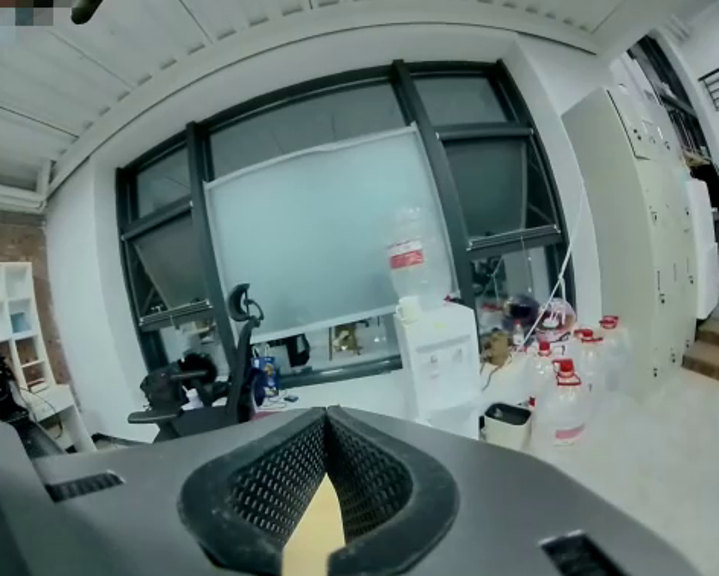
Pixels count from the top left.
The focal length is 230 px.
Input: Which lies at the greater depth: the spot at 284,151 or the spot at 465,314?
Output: the spot at 284,151
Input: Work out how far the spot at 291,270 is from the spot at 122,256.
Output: 1.51 m
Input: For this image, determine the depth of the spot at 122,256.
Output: 1.34 m
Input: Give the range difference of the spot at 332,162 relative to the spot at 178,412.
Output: 0.79 m
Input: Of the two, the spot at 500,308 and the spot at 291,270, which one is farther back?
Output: the spot at 500,308
